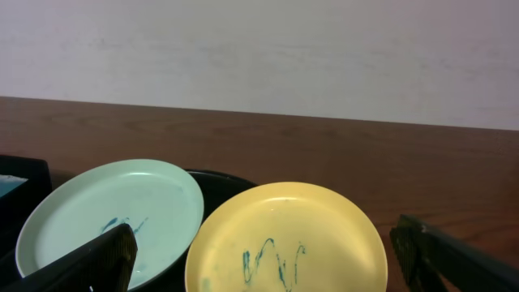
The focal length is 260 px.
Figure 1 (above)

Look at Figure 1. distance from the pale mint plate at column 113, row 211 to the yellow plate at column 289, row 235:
210 mm
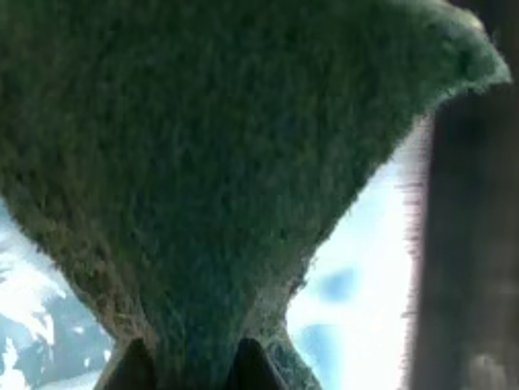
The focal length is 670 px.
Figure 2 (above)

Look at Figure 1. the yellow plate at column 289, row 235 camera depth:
290 mm
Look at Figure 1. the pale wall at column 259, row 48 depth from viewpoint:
546 mm
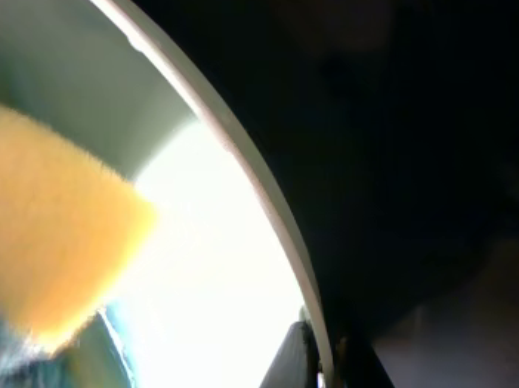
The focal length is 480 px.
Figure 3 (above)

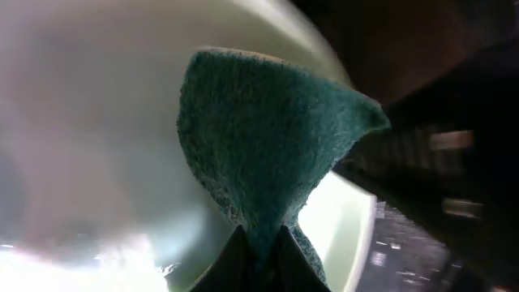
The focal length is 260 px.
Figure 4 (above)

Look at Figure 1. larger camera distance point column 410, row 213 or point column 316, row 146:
point column 316, row 146
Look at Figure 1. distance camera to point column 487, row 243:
304 mm
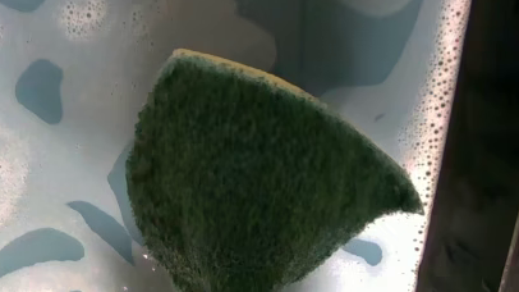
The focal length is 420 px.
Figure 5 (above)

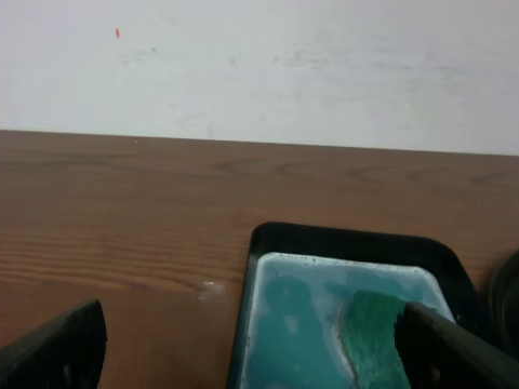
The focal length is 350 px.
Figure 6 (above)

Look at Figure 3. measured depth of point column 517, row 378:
92 mm
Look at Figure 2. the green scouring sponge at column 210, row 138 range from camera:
79 mm
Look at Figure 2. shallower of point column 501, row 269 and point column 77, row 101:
point column 77, row 101
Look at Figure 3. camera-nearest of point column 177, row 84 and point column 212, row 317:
point column 177, row 84
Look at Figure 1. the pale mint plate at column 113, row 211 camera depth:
314 mm
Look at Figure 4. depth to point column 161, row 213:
106 mm
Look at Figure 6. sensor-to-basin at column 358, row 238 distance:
334 mm
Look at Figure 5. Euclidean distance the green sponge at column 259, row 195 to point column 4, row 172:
93 mm
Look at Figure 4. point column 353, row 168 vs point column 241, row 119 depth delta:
26 mm
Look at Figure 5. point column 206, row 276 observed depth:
81 mm
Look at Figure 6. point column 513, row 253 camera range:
357 mm
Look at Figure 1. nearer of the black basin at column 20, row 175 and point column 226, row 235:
point column 226, row 235
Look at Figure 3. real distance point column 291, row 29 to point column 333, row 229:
38 mm
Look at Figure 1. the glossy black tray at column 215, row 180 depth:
373 mm
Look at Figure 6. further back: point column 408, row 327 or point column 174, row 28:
point column 174, row 28
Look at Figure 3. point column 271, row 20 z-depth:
78 mm
